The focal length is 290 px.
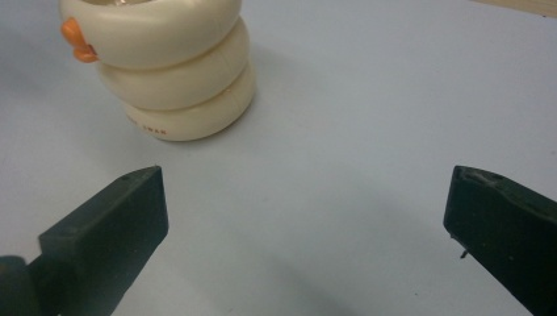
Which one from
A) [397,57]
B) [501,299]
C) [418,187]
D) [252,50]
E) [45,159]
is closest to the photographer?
[501,299]

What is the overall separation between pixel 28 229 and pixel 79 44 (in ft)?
0.410

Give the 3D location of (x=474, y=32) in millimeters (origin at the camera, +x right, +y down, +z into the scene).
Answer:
(183, -117, 262)

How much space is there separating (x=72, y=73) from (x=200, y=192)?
0.647 feet

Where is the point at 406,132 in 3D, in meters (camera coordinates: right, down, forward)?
(0.092, -0.019, 0.203)

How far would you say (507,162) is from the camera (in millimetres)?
182

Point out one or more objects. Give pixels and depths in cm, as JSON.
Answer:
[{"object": "pot", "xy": [178, 73], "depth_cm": 16.0}]

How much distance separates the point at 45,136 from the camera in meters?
0.226

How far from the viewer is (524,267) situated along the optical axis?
0.066 m

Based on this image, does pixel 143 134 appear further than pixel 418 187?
Yes

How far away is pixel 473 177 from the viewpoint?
0.077 meters

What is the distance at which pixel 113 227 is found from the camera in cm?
6.5

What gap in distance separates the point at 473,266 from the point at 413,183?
0.054m

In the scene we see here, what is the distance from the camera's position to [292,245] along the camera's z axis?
0.534 feet

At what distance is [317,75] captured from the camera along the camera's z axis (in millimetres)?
244

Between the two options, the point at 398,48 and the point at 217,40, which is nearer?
the point at 217,40

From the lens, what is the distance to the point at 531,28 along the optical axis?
0.258m

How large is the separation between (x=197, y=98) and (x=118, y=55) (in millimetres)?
47
